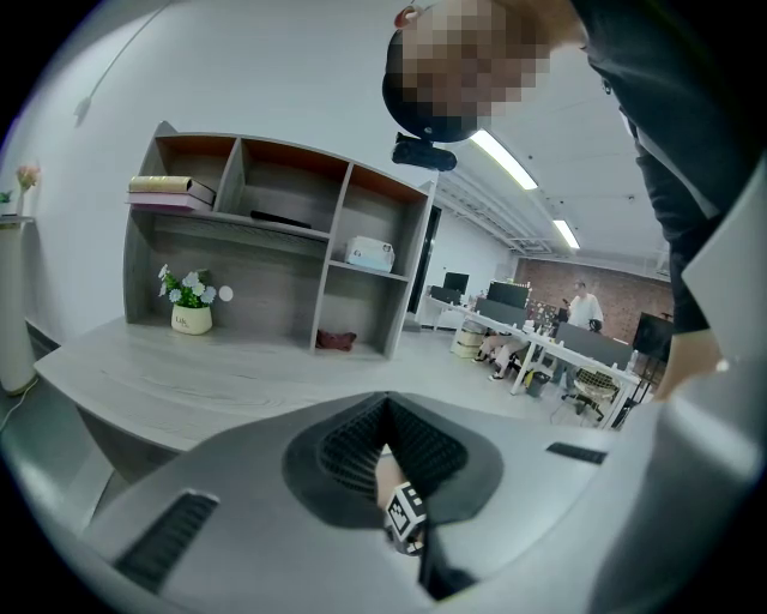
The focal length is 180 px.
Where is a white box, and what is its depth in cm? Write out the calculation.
Pixel: (366, 252)
Opposite edges: (347, 248), (393, 258)
Size in pixels = sqrt((393 - 347)^2 + (258 - 248)^2) = 47 px
True size: about 13.8 cm
Depth = focal length * true size / size in pixels = 180 * 13.8 / 47 = 52.9 cm
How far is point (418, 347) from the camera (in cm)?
266.9
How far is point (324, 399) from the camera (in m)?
0.327
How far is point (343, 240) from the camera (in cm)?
54.4
